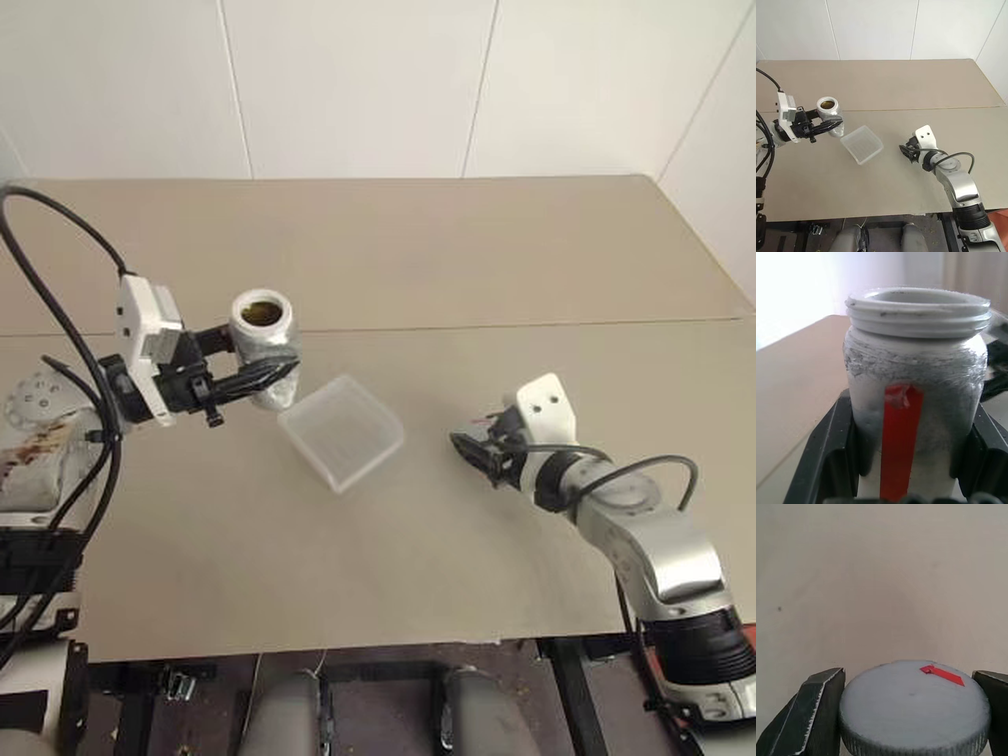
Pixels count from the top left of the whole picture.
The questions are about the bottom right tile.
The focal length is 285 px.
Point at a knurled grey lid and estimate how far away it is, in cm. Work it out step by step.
Pixel: (914, 717)
Edges: (840, 718), (990, 718)
Apparent size = 990 - 840 = 150 px
True size ≈ 4.2 cm
Distance from the camera = focal length * true size / apparent size = 285 * 4.2 / 150 = 8.0 cm
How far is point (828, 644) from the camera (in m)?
0.138
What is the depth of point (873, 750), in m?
0.072
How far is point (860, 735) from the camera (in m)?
0.075
